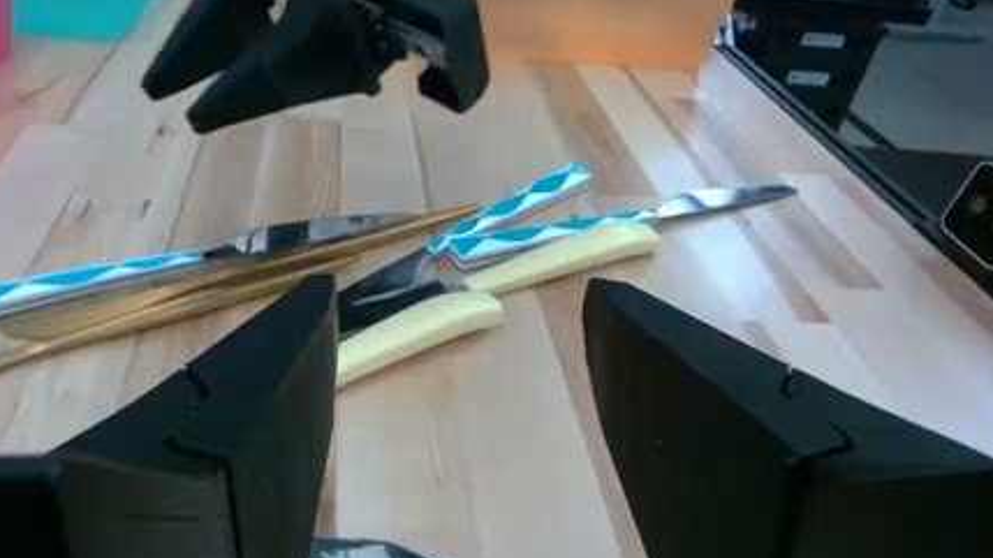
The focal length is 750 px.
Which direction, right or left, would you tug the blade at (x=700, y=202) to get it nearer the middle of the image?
left
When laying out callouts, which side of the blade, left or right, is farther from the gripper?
right
